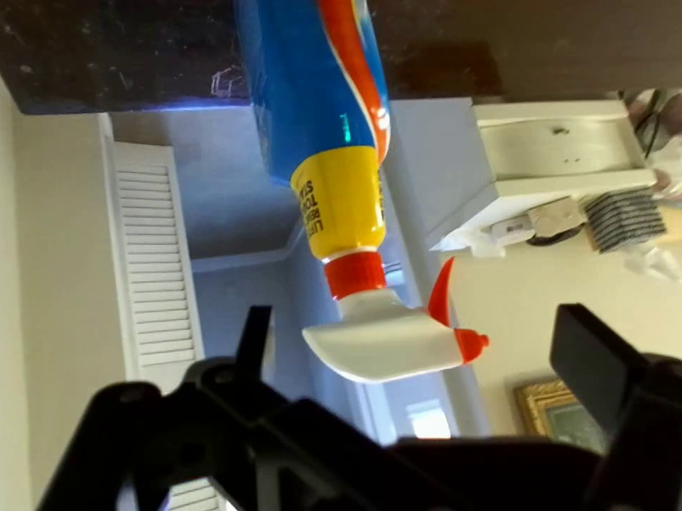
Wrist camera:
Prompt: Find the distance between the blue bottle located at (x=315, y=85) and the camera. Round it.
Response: Maybe 0.3m.

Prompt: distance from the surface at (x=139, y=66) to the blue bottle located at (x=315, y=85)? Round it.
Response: About 0.2m.

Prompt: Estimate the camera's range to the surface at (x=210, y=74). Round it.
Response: I'd estimate 0.4m.

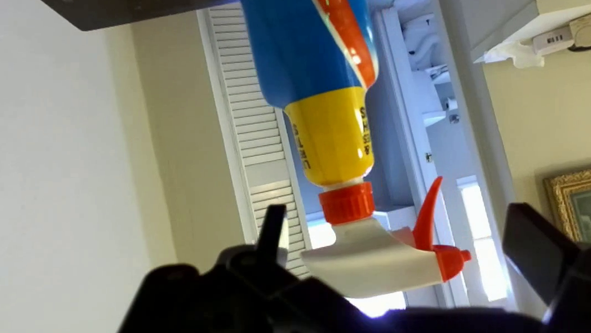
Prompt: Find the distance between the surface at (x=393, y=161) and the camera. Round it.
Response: Maybe 2.7m.

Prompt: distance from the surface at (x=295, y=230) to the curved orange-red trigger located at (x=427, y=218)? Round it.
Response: About 1.3m.

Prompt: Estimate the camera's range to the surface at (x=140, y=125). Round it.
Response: I'd estimate 1.3m.

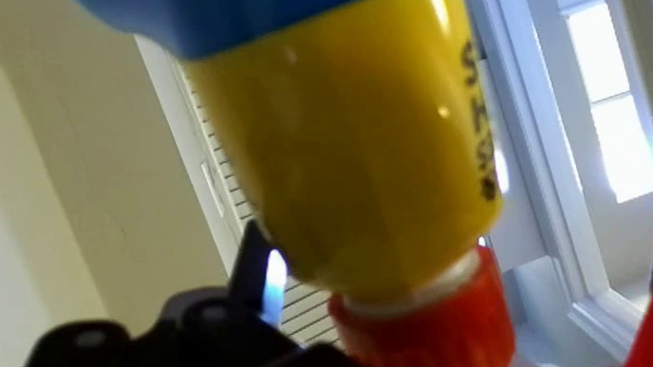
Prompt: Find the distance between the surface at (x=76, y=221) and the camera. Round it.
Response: Maybe 1.2m.

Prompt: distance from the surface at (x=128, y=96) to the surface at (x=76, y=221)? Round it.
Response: About 0.2m.

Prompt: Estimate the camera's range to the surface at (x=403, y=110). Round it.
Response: I'd estimate 0.1m.

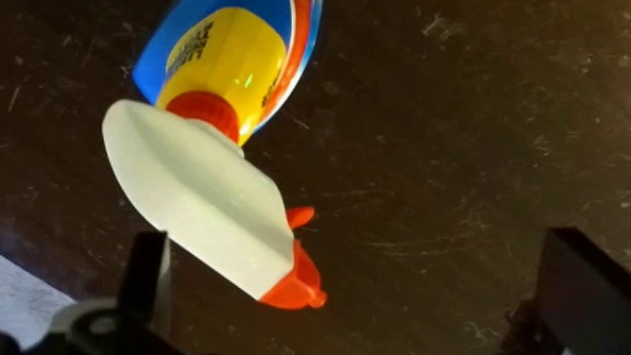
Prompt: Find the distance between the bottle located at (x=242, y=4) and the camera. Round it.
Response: Maybe 0.3m.

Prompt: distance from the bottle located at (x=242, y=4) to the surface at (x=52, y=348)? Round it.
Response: About 0.2m.

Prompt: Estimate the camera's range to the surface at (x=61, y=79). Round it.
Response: I'd estimate 0.5m.

